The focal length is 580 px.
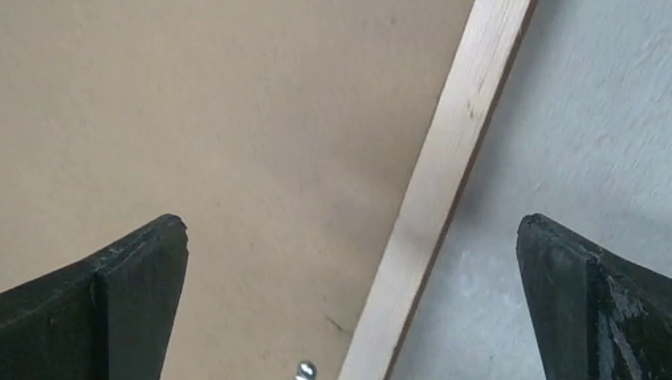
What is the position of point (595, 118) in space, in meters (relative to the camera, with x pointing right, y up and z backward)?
(0.078, 0.021, -0.169)

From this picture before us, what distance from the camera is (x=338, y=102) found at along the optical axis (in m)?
0.20

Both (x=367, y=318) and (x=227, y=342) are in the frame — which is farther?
(x=227, y=342)

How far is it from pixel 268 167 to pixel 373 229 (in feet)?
0.15

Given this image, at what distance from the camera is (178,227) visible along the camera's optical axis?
14.5 centimetres

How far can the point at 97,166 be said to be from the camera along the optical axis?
0.25m

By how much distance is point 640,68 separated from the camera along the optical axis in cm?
16.1

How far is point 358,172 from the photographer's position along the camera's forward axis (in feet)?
0.66

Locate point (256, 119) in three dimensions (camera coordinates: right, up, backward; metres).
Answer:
(-0.029, 0.026, -0.213)

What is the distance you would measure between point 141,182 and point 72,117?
44 millimetres

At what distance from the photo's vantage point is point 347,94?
197mm

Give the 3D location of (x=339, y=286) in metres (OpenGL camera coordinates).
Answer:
(0.002, -0.035, -0.213)

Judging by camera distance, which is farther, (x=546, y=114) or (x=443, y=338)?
(x=443, y=338)

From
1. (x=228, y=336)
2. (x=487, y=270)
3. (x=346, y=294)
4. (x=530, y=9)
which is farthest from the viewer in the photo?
(x=228, y=336)

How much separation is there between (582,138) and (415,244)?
6.4 cm

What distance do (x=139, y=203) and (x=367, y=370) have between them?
115mm

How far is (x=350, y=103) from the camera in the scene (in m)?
0.20

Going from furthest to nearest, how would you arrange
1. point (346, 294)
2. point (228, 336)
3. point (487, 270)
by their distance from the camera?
point (228, 336) > point (346, 294) > point (487, 270)

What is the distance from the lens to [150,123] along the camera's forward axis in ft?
0.76

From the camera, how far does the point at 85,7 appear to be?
23.5cm

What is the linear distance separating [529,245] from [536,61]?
6.3 cm

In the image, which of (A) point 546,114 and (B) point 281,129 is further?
(B) point 281,129
